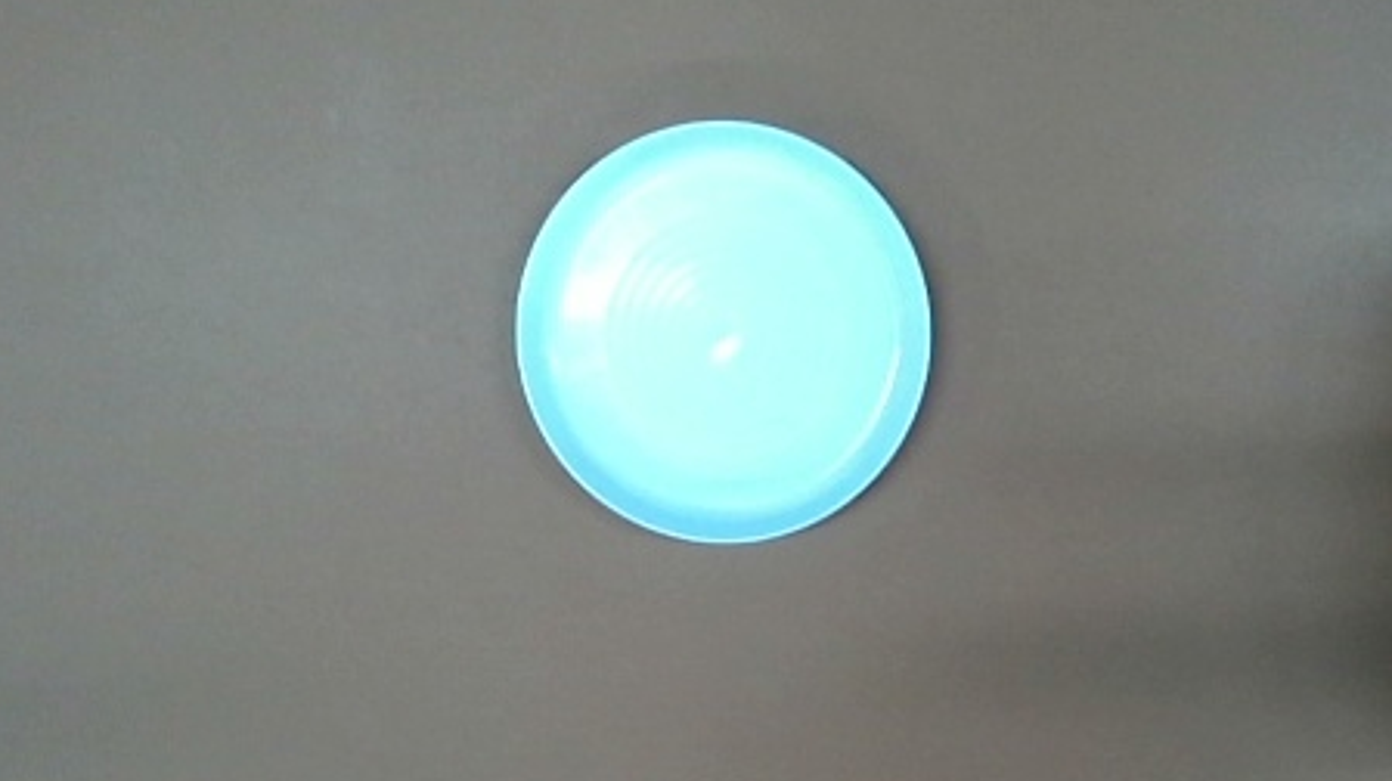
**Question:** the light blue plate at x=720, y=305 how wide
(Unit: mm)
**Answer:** Something like 185 millimetres.

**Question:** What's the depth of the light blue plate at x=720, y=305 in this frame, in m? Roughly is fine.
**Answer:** Estimated at 0.55 metres.

